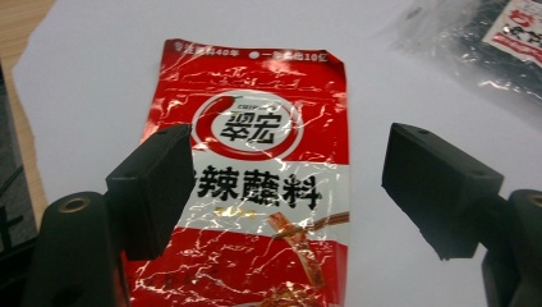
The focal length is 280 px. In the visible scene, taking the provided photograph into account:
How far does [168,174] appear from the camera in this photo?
86 millimetres

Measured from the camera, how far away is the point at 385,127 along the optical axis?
227mm

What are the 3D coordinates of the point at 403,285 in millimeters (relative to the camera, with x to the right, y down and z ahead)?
(82, 82, 171)

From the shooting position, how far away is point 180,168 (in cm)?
9.6

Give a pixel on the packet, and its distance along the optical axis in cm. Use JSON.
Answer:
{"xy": [269, 211], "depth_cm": 18.1}

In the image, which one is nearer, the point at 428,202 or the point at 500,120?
the point at 428,202

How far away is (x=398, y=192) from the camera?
0.322ft

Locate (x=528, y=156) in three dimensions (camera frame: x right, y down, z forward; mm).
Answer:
(205, 2, 220)

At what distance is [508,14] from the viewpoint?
0.271 metres

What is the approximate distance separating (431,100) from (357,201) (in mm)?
123

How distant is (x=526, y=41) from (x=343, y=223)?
0.808ft

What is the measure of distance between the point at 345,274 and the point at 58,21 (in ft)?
1.122

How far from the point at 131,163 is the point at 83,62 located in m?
0.227

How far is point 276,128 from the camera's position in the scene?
0.216 metres

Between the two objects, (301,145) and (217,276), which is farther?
(301,145)

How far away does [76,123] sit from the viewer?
0.216 meters

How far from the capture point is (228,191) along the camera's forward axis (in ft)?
0.609

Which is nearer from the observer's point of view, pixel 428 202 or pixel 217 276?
pixel 428 202
